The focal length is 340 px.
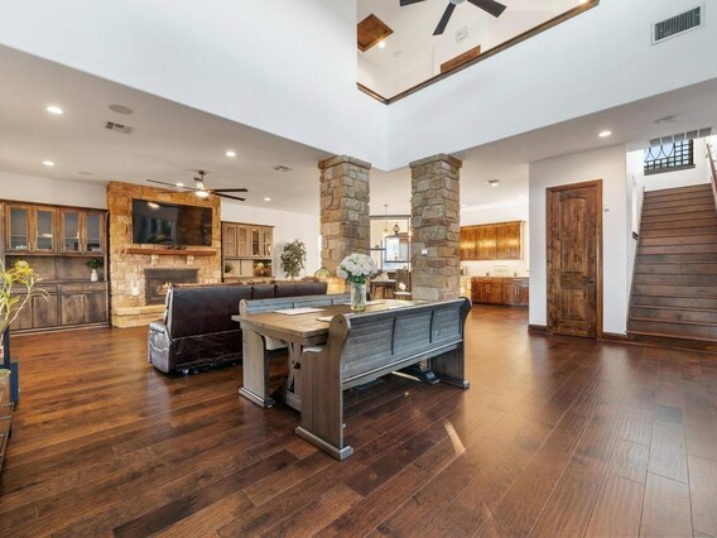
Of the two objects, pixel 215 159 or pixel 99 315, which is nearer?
pixel 215 159

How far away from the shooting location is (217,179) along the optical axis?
680cm

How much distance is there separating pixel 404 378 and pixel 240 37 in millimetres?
4234

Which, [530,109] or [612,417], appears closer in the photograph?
[612,417]

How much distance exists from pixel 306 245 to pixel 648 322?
849 cm

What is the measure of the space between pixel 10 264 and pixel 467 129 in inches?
319

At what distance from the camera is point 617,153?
16.3ft

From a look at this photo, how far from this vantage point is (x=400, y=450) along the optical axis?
7.03ft

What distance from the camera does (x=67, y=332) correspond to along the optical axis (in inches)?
235

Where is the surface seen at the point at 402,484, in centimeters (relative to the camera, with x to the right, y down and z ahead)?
(23, 114, 181)

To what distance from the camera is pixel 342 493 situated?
1742 millimetres

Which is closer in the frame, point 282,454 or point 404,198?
point 282,454

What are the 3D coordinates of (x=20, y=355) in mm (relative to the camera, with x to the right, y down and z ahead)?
(-4359, 1113, 4346)

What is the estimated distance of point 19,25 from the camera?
2664 millimetres

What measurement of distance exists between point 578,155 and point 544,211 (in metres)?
0.93

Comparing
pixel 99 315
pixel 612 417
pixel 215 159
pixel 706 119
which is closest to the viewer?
pixel 612 417

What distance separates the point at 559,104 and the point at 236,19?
12.7ft

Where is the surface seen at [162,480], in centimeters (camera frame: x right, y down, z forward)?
(-107, 115, 184)

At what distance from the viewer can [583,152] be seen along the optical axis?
17.2ft

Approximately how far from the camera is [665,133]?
14.8 ft

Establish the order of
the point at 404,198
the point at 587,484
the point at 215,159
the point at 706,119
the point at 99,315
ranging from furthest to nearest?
the point at 404,198 → the point at 99,315 → the point at 215,159 → the point at 706,119 → the point at 587,484

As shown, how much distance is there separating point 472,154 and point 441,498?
15.3ft

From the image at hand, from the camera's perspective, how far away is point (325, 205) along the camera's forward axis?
17.7 feet
